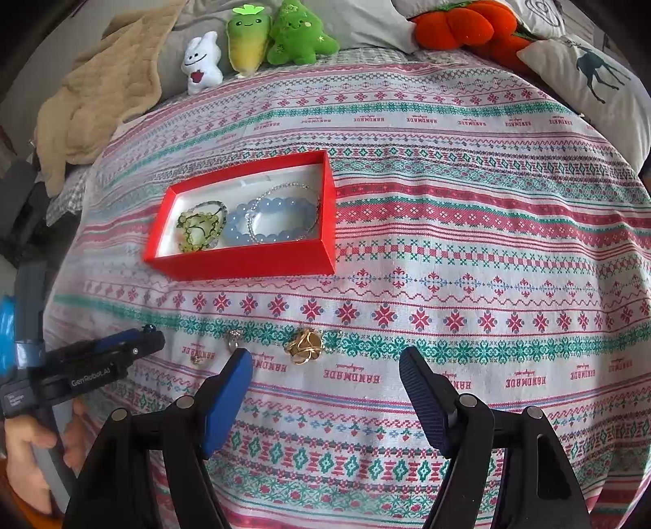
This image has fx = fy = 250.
As far as I can tell, the red box at x=243, y=260 is 192 millimeters from the camera.
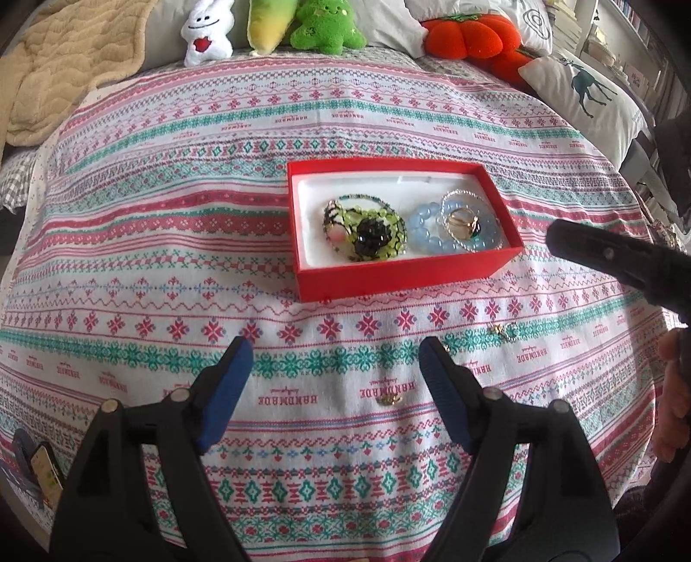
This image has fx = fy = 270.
As far as I can tell, the green stone at x=475, y=230 is 190 millimeters from the camera.
